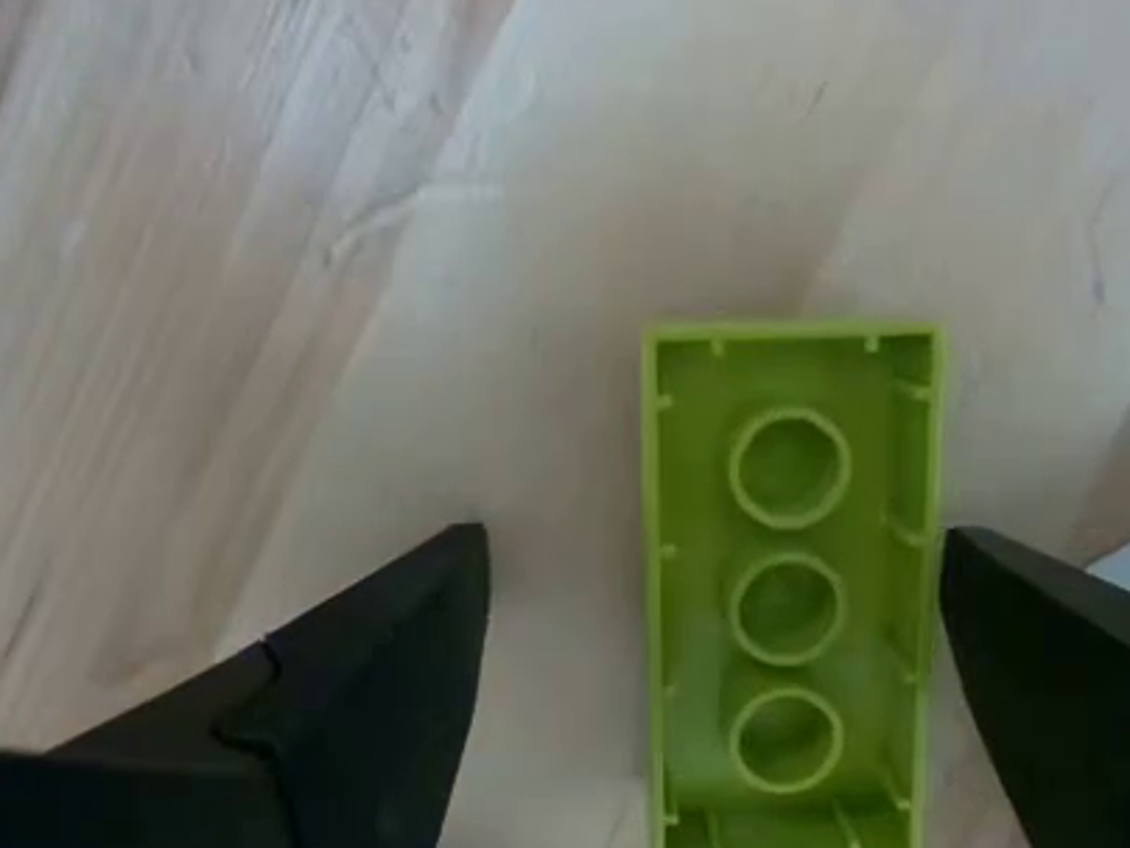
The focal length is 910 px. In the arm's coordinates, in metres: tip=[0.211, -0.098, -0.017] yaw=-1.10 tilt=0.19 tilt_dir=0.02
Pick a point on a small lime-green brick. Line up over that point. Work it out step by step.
Small lime-green brick: at (787, 597)
Spot straight below the gripper: (730, 572)
Error right in the image ≈ 0.004 m
Error up in the image ≈ 0.001 m
Image right, in the arm's axes = (cos(yaw), sin(yaw)) = (cos(-1.10), sin(-1.10)) = (0.454, -0.891)
Image up, in the arm's axes = (-sin(yaw), cos(yaw)) = (0.891, 0.454)
Move = error right · image right + error up · image up = 0.004 · (0.454, -0.891) + 0.001 · (0.891, 0.454) = (0.003, -0.003) m
Target = tip + move = (0.211, -0.098) + (0.003, -0.003) = (0.214, -0.101) m
Length of the move = √(0.003² + (-0.003)²) = 0.004 m
Already lined up (within 0.02 m)? 0.004 < 0.02, so yes
